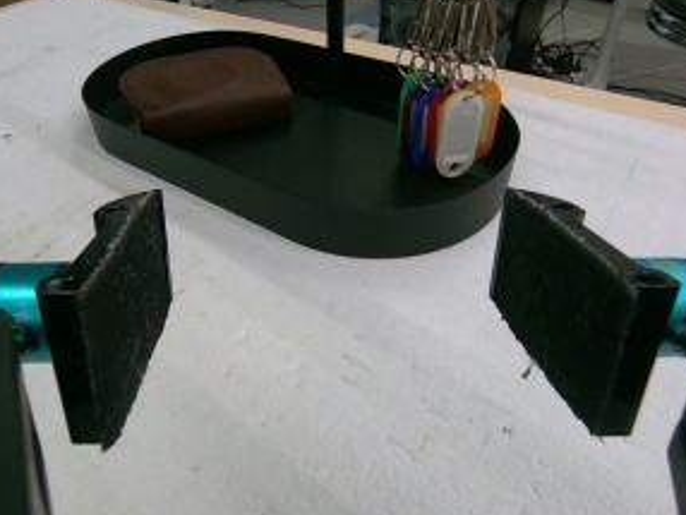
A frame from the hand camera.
Judging by the image, how wide do you think the brown pouch located at (202,92) is?
=> 10.0 centimetres
Depth reading at the brown pouch located at (202,92)?
=> 33.0 centimetres
distance from the brown pouch located at (202,92) to the black tray located at (313,176)?
=> 9.2 centimetres
